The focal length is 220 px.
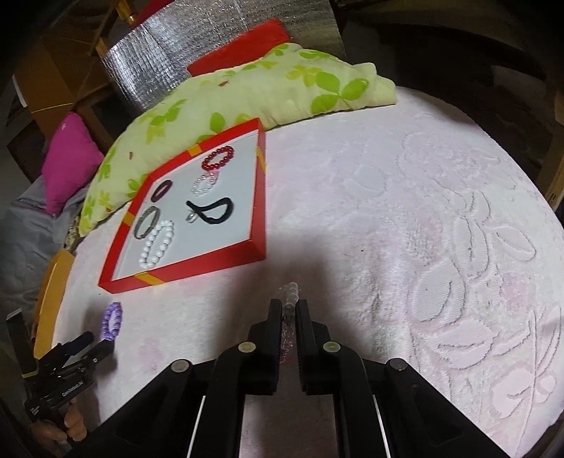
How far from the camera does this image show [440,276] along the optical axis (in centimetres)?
13.6

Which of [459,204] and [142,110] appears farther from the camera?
[142,110]

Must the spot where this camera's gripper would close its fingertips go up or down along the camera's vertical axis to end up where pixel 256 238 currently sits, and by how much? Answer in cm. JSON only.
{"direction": "up", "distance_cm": 4.5}

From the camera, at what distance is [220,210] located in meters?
0.251

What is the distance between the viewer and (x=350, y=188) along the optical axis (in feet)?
0.702

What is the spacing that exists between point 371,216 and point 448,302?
10.2cm

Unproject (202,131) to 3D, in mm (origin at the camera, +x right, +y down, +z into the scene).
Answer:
(-152, -213, 333)

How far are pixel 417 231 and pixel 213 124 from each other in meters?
0.358

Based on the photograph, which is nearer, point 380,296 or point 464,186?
point 380,296

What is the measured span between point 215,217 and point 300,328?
19.1cm

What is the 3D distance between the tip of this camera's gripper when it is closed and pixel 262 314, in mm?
44

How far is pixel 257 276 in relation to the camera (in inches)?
7.34

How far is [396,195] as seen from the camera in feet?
0.625

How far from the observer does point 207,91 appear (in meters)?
0.315

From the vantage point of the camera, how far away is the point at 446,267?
0.452 ft

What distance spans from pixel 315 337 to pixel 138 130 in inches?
21.58

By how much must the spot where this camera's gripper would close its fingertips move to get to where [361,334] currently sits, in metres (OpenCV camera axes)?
(0.051, 0.023, 0.005)

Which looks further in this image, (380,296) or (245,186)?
(245,186)

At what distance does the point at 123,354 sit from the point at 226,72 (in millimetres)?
691

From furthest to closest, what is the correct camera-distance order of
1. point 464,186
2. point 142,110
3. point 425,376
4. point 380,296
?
point 142,110, point 464,186, point 380,296, point 425,376

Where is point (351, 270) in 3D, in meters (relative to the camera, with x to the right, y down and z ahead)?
(0.052, 0.017, 0.165)

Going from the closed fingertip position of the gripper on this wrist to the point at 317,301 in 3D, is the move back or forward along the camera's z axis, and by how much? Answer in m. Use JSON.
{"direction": "forward", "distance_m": 0.029}

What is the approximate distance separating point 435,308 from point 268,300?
0.130 metres

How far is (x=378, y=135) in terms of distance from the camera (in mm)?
255

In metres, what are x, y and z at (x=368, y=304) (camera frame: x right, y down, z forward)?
(0.060, 0.040, 0.145)

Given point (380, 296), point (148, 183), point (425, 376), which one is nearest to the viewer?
point (425, 376)

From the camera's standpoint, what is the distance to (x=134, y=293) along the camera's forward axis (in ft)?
0.756
